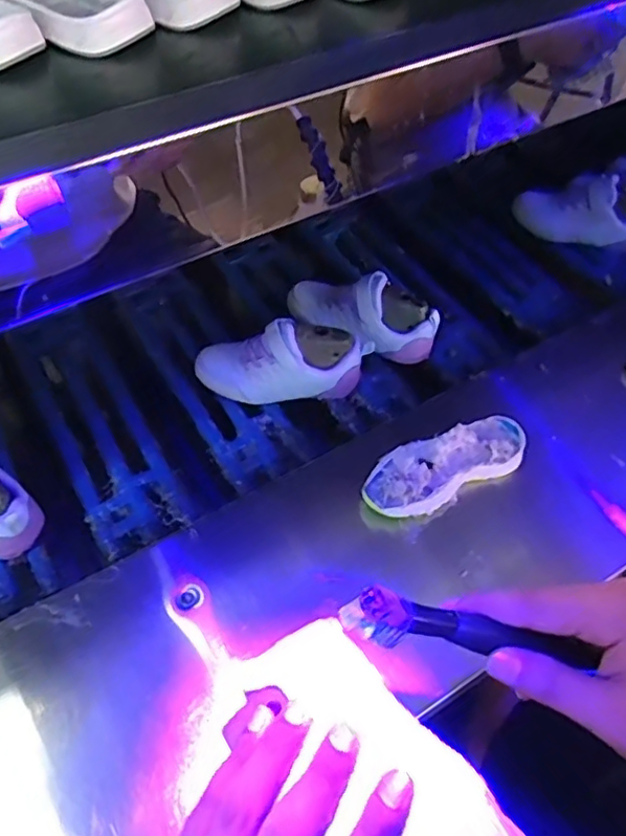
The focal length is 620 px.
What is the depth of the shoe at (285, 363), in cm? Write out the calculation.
Edges: (194, 368), (366, 353)
Real size across the view ~ 19.1 cm
Size in the image = sqrt((366 - 194)**2 + (368 - 353)**2) = 173 px
Distance = focal length * real size / size in the image = 620 * 19.1 / 173 = 68.5 cm
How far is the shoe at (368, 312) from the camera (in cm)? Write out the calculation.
Edges: (296, 284), (431, 353)
Real size across the view ~ 17.6 cm
Size in the image = sqrt((431 - 296)**2 + (353 - 284)**2) = 152 px
Distance = focal length * real size / size in the image = 620 * 17.6 / 152 = 71.8 cm
